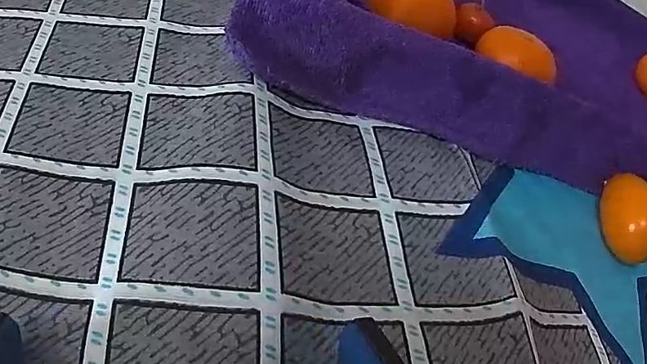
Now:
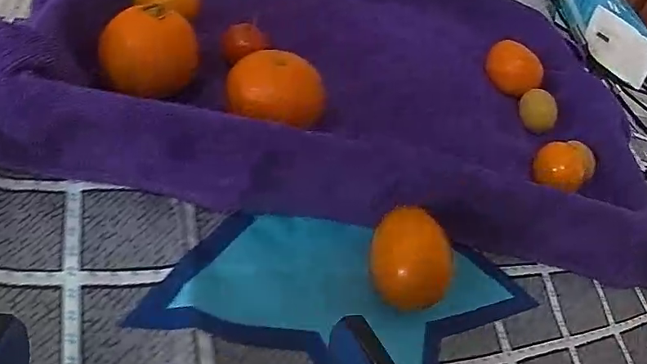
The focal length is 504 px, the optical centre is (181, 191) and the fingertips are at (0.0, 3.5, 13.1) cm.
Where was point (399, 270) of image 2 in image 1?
[629, 226]
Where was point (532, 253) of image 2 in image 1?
out of view
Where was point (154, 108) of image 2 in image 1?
[454, 51]
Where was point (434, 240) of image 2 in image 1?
out of view
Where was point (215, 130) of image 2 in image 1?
[505, 80]
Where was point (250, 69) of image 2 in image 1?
[500, 39]
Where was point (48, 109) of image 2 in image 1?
[362, 37]
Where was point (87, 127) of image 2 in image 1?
[391, 61]
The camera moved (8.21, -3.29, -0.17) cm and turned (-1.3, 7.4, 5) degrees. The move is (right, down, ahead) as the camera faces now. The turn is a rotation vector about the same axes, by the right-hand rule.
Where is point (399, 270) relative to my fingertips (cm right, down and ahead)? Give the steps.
In image 1: (629, 226)
Lens distortion: too large to triangulate
Depth by eye ≈ 16.1 cm
Right of the camera ≈ 7.5 cm
Down from the camera ≈ 2.7 cm
Offset = (right, down, depth) - fingertips = (7.5, 2.7, 16.1) - (0.0, 3.5, 13.1) = (7.5, -0.8, 3.0) cm
Between the fingers? no
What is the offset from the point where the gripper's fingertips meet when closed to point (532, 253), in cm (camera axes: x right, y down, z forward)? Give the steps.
In image 1: out of view, so can't triangulate
Depth by eye ≈ 19.1 cm
Right of the camera ≈ 16.3 cm
Down from the camera ≈ 2.9 cm
Offset = (right, down, depth) - fingertips = (16.3, 2.9, 19.1) - (0.0, 3.5, 13.1) = (16.3, -0.6, 6.0) cm
Between the fingers? no
